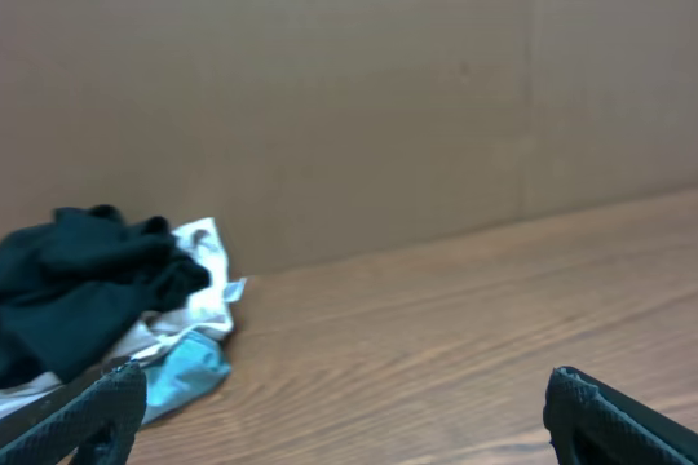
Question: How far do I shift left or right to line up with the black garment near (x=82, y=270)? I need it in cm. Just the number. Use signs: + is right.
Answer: -23.5

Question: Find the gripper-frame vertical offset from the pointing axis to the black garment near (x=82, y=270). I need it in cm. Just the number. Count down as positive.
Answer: 11.9

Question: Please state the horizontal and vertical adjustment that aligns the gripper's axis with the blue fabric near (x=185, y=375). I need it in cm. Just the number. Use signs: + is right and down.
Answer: [-14.7, 20.9]

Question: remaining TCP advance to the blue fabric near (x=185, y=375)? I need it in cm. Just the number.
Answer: 21.1

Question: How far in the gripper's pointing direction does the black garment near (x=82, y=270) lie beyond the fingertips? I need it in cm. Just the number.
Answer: 24.5

